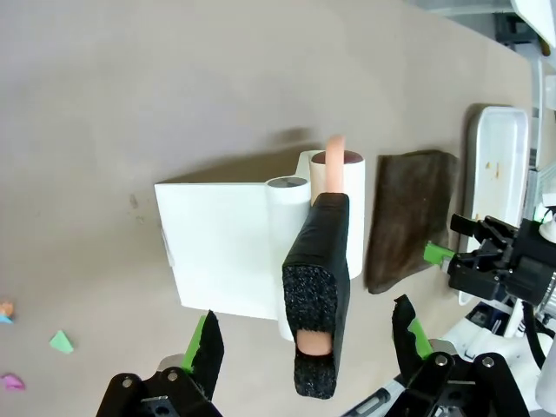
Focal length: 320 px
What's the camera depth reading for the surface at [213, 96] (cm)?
21.6 cm
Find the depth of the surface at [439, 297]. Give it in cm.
49.5 cm
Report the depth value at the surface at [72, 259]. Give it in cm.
19.1 cm
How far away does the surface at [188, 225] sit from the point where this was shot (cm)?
21.2 cm
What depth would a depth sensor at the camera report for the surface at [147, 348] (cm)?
23.9 cm
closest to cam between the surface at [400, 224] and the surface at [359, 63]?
The surface at [359, 63]
